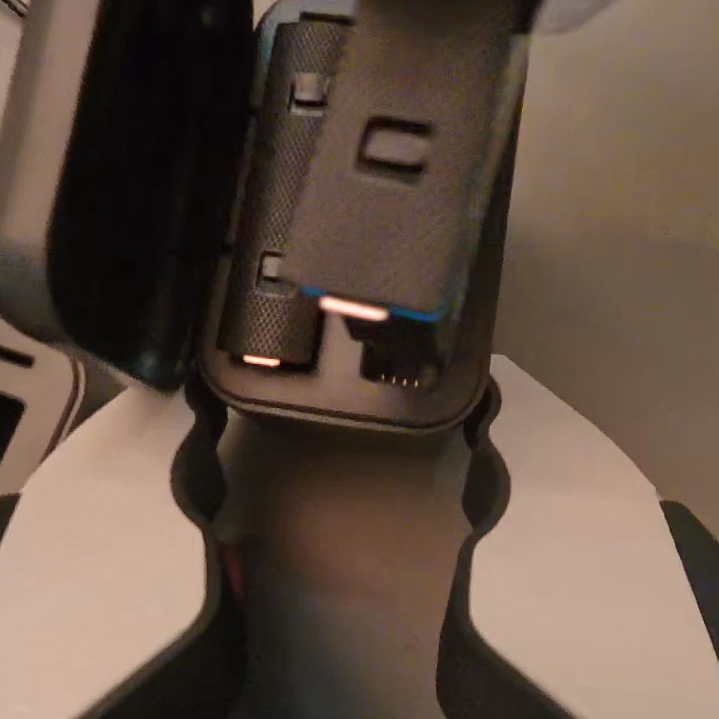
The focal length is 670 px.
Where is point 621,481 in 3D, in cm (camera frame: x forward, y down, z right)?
(9.4, 1.8, 3.7)

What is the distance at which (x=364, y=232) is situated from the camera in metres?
0.058

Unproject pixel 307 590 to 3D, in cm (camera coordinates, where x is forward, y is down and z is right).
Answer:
(14.3, 5.2, -1.2)

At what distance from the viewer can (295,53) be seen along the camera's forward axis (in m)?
0.117

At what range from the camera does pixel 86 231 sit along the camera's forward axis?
7.9 centimetres

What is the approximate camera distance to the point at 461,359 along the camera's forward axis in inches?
4.18

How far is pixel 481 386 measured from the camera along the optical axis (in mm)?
105

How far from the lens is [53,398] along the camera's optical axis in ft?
0.349

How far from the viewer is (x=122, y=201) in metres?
0.087

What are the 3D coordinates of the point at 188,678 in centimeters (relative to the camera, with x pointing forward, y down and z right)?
(6.6, 3.4, -1.8)

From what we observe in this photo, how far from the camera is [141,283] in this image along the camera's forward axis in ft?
0.309

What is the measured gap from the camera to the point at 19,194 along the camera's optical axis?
2.84 inches
